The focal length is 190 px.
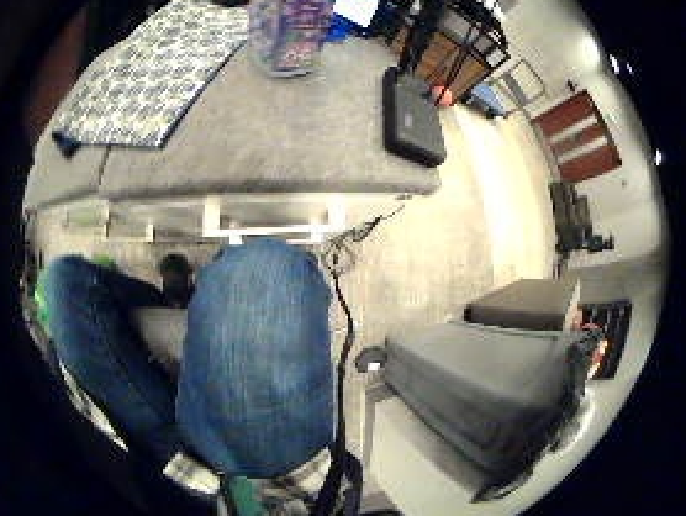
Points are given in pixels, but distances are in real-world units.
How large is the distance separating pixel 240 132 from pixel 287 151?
0.179ft

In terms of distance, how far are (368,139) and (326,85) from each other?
0.089m

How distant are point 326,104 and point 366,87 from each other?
0.067 m

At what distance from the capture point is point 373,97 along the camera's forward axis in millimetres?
169

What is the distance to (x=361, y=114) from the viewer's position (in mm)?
162

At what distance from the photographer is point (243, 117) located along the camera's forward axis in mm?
136

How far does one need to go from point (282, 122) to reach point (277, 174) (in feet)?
0.193

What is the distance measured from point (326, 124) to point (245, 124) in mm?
81

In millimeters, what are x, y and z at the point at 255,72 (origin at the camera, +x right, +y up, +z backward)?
(-101, 215, -136)

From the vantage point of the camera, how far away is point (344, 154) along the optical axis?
0.153 metres

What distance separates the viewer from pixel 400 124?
14.6 centimetres

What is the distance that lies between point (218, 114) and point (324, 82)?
0.124 m

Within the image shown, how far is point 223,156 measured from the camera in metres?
0.133

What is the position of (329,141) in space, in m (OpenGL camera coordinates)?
(-0.012, 0.107, -0.151)

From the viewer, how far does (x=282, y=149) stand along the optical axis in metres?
0.144

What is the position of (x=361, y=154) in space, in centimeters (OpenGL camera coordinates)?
(1.8, 9.6, -15.6)

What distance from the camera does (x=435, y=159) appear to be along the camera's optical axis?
16.0 centimetres

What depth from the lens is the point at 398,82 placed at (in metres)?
0.154
